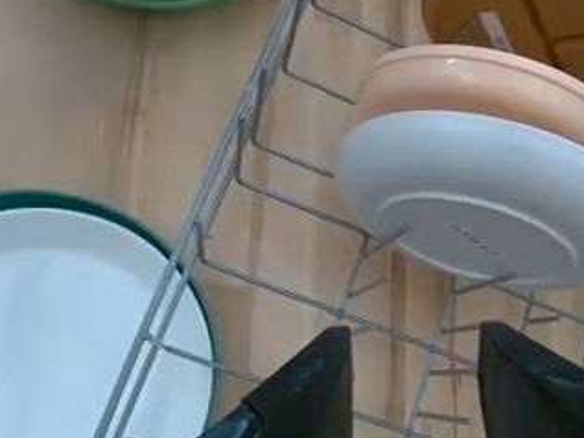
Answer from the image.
Taking depth into account, what's the distance between point x=135, y=313 and point x=198, y=265?
Answer:
In the real scene, point x=135, y=313 and point x=198, y=265 are separated by 0.060m, point to point.
the depth at point x=358, y=21?
Answer:
Relative to the camera, point x=358, y=21 sits at a depth of 0.547m.
I want to know how far point x=196, y=24 is from the camera.
Answer:
Point x=196, y=24 appears at a camera distance of 0.525m.
Camera distance of point x=198, y=265?
Answer:
Looking through the camera, point x=198, y=265 is about 0.474m away.
Estimate the distance between the camera and point x=153, y=437.
Answer:
Point x=153, y=437 lies at roughly 0.421m from the camera.
What's the distance from my viewpoint to point x=391, y=207?
Answer:
The picture puts point x=391, y=207 at a depth of 0.345m.
Give me the depth of point x=432, y=392.
Answer:
The z-distance from the camera to point x=432, y=392 is 0.467m.
